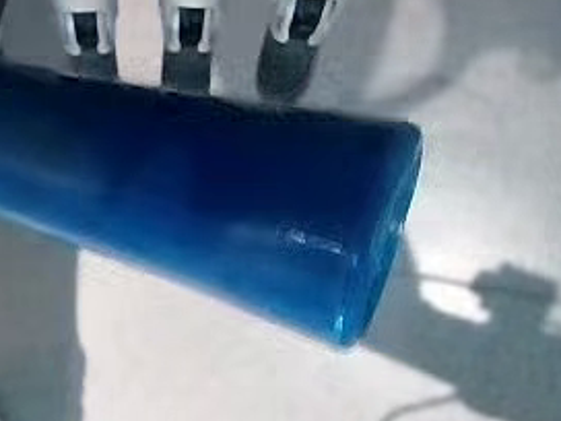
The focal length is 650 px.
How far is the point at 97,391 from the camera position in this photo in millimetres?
460

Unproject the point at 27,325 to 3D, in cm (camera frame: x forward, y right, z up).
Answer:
(46.6, -18.9, -8.7)

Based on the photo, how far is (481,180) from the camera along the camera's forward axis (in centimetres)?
41.3

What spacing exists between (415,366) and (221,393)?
0.123 m

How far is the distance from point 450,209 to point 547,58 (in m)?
0.091

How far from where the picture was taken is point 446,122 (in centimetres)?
41.3

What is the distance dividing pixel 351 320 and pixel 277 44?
0.109 metres

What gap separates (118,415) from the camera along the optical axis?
458mm

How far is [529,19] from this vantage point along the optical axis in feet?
1.318

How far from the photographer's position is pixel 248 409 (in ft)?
1.451

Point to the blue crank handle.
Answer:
[186, 190]

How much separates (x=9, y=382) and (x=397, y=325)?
0.943 ft

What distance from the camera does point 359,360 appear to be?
0.430m

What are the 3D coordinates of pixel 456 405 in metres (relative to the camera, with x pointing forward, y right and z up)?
(0.425, 0.102, -0.118)

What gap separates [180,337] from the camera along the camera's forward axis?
0.446m
